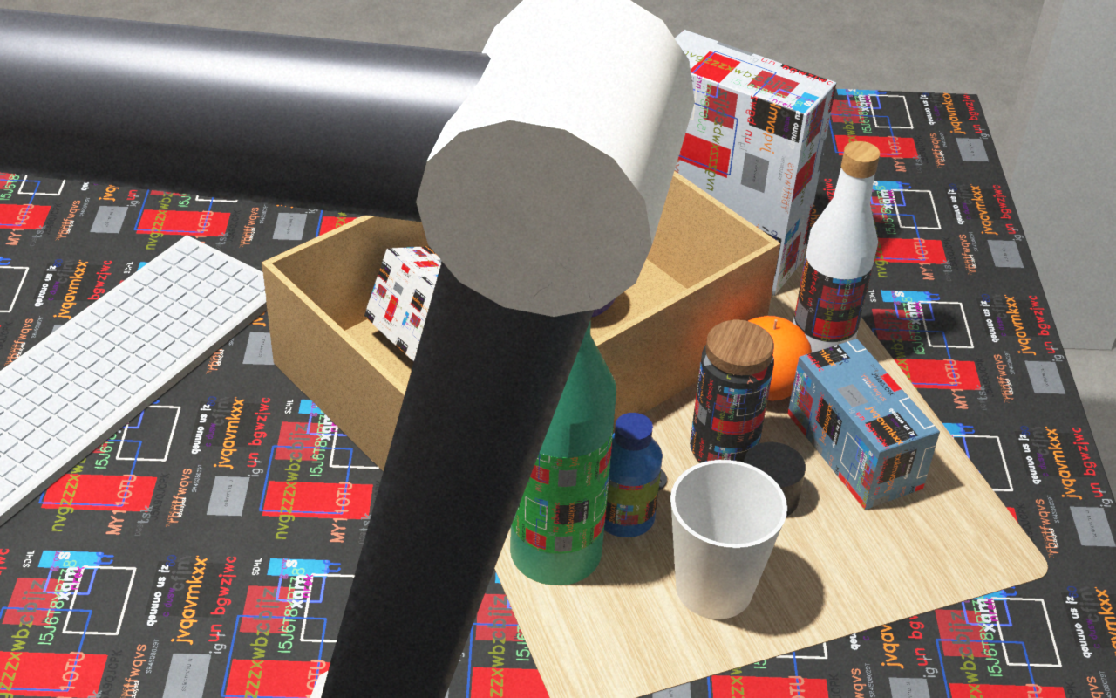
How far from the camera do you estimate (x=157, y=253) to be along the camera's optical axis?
1.52 meters

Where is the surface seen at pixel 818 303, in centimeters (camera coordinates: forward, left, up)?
(137.6, -23.4, 4.1)

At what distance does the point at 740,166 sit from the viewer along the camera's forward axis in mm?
1436

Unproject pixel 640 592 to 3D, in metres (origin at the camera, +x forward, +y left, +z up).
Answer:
(1.230, -0.066, -0.196)

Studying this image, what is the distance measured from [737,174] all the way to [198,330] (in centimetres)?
52.4

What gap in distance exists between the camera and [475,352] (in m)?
0.66

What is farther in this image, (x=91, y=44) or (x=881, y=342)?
(x=881, y=342)

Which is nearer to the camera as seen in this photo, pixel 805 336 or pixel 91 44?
pixel 91 44

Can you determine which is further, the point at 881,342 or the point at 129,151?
the point at 881,342

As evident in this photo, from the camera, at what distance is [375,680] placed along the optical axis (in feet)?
2.75

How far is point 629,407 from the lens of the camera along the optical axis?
135.7 cm

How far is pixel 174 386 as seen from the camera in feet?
4.54

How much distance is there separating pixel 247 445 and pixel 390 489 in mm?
618

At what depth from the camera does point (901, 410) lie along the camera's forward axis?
129.2 centimetres

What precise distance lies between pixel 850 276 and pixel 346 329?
469mm

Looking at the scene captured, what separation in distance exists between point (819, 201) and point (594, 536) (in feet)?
1.88

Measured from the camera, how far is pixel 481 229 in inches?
23.15
